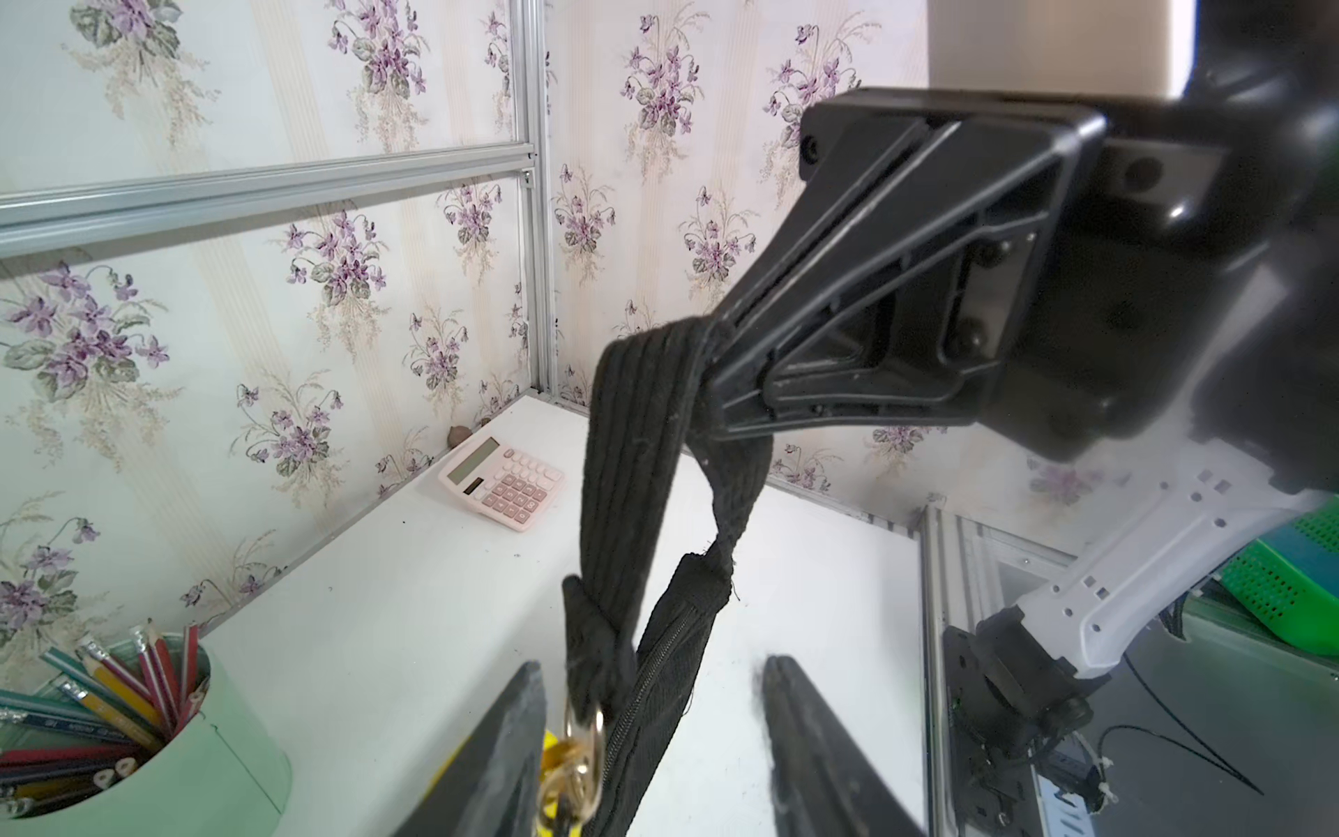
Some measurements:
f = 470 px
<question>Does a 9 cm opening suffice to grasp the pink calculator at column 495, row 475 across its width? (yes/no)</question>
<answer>No.</answer>
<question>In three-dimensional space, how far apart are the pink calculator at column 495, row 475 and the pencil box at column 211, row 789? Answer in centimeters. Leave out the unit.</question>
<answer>40</answer>
